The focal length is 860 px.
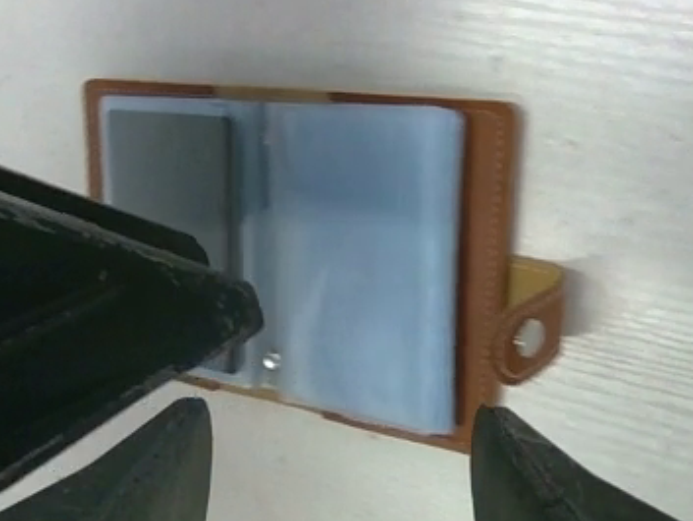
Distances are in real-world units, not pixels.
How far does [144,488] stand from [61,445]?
3.12 inches

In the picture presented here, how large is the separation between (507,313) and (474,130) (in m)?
0.051

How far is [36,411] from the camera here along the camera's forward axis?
17.1cm

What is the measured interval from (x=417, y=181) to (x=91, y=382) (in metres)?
0.109

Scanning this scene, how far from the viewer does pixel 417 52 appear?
0.246m

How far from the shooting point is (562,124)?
0.752 feet

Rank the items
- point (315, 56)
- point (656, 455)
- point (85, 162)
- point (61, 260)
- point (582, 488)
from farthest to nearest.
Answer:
point (85, 162), point (315, 56), point (656, 455), point (61, 260), point (582, 488)

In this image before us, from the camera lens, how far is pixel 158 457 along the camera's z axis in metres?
0.110

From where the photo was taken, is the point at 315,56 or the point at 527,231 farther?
the point at 315,56

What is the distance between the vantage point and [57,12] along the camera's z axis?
31.1 cm

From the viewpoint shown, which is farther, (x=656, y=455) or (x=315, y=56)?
(x=315, y=56)

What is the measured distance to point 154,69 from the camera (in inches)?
11.58

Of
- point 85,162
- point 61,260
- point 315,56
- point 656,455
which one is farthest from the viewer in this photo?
point 85,162

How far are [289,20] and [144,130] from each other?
0.064 m

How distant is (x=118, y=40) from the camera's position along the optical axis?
0.299m

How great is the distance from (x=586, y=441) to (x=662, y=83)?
0.328 feet

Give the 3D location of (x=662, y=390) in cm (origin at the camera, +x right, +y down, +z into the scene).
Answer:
(8.6, 3.5, 22.8)

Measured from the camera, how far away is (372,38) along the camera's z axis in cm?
25.2

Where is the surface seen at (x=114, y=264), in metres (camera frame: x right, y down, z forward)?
(-0.047, 0.001, 0.175)

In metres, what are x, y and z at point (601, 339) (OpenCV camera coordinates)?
(0.071, 0.022, 0.234)

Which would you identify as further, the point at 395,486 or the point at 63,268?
the point at 395,486

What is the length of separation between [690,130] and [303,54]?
0.377 feet

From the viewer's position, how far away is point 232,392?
303mm
